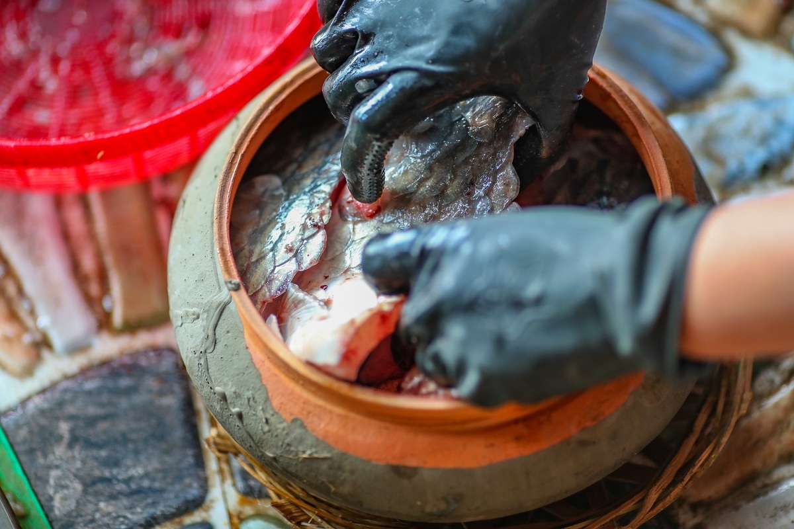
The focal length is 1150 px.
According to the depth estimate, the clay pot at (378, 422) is 692 mm from the camera.
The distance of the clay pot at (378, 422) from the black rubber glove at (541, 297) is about 153 mm.
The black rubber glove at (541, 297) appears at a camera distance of 592 mm.
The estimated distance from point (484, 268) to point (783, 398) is 424 mm.
